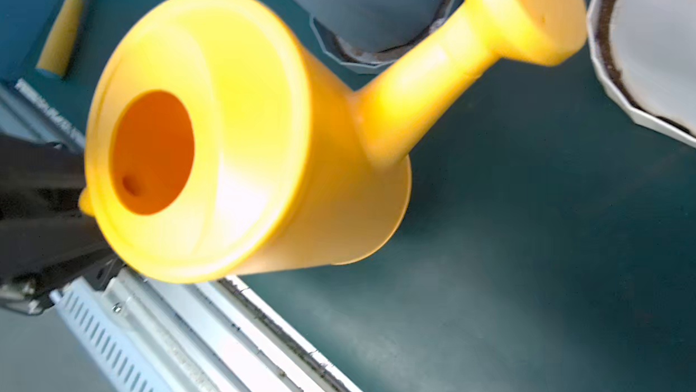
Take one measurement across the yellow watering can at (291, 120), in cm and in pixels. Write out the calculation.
Real size ≈ 18.4 cm
Edges: (86, 179), (585, 37)
Size in the image = sqrt((585 - 86)^2 + (179 - 37)^2) = 519 px
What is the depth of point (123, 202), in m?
0.132
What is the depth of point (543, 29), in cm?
11.5
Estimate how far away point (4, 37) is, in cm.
53.7
